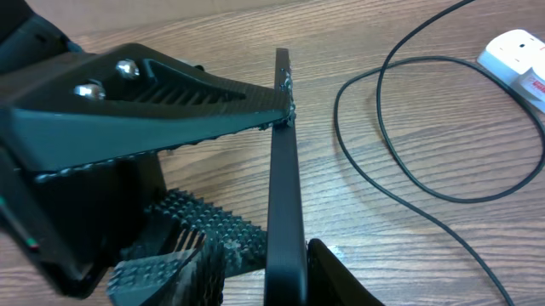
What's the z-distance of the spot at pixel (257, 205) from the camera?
33.2 centimetres
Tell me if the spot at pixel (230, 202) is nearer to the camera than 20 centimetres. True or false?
false
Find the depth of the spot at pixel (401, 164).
33.0 centimetres
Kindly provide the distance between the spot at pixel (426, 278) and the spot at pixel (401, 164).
12.5 centimetres
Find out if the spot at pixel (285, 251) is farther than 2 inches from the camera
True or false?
true
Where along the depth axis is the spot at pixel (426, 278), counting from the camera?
28.4 centimetres
